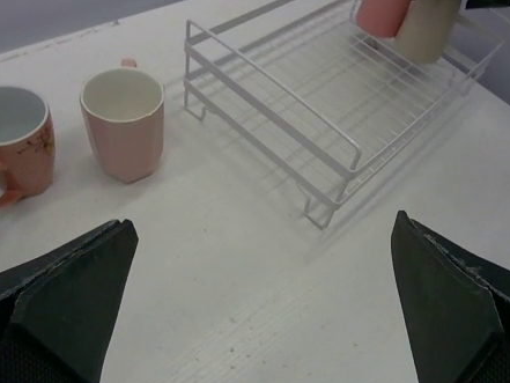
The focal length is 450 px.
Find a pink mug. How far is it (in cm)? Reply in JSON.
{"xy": [122, 100], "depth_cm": 48.7}
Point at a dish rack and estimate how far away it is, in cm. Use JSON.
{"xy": [319, 94], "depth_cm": 68.0}
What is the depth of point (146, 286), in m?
0.448
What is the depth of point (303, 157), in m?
0.594
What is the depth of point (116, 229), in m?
0.134
